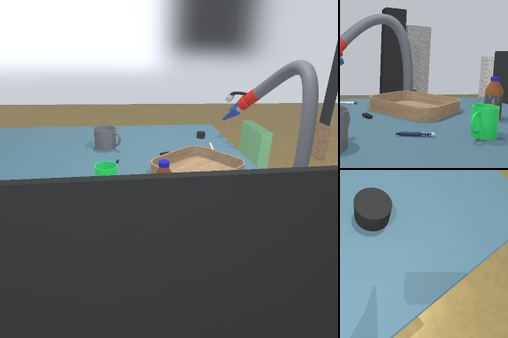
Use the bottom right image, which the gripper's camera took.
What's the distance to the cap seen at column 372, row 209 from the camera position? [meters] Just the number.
0.192
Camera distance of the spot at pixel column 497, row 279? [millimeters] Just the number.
1119
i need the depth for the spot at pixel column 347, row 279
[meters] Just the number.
0.186
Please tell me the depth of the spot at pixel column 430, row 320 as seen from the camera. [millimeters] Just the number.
923
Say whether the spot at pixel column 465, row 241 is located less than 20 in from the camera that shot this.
yes
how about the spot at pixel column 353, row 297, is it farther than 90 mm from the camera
yes
